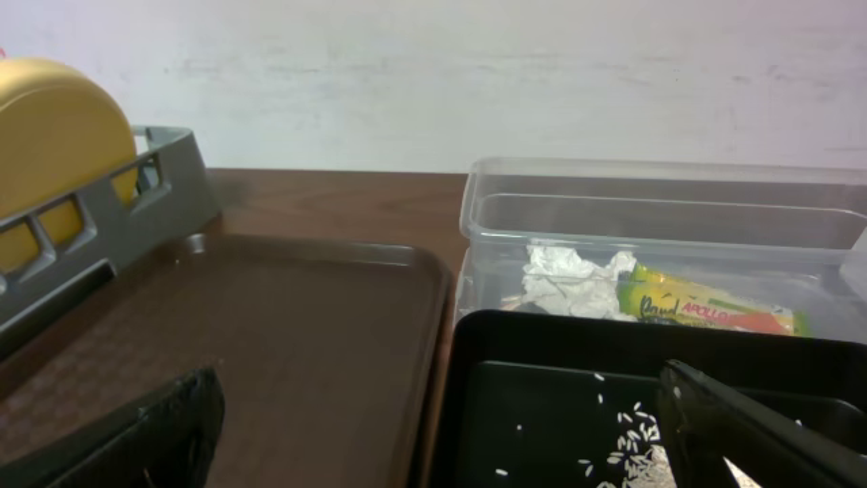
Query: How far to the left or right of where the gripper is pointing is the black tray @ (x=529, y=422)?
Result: 62 mm right.
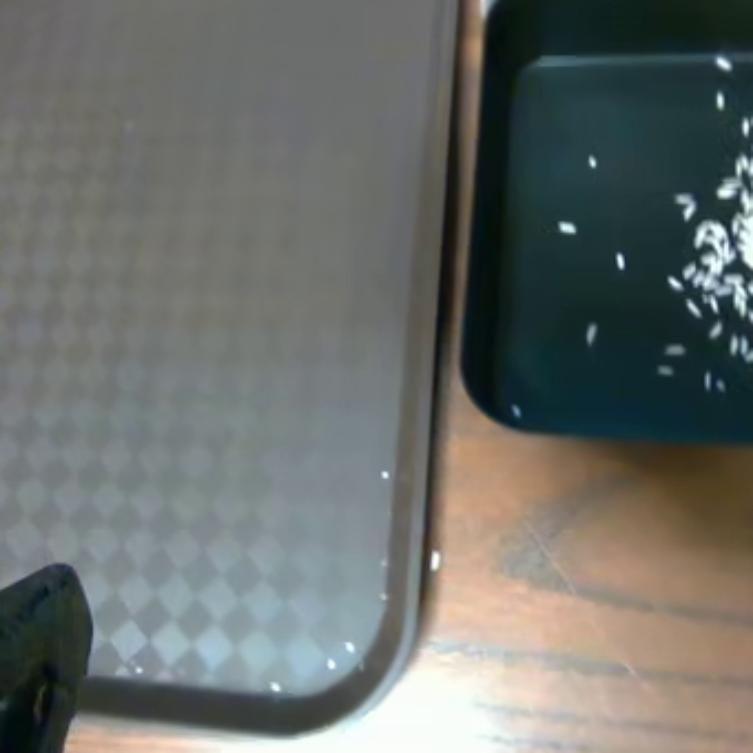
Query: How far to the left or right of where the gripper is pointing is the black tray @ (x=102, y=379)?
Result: 142 mm left.
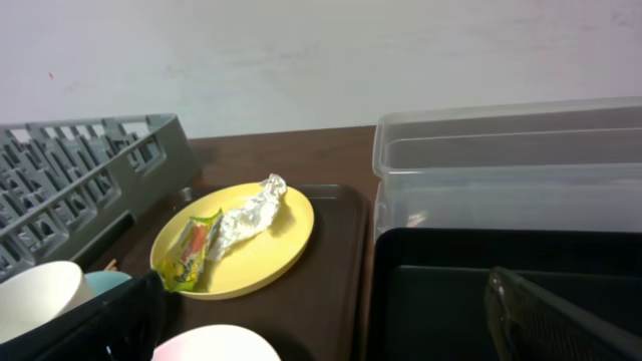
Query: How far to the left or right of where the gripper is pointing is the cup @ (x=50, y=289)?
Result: 214 mm left.
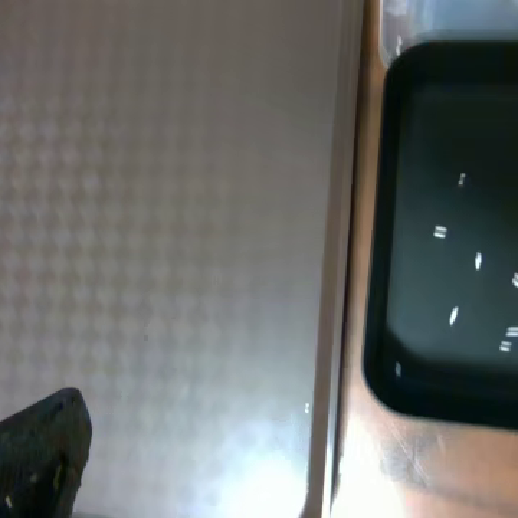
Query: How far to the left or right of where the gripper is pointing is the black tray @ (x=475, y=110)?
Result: 93 mm right.
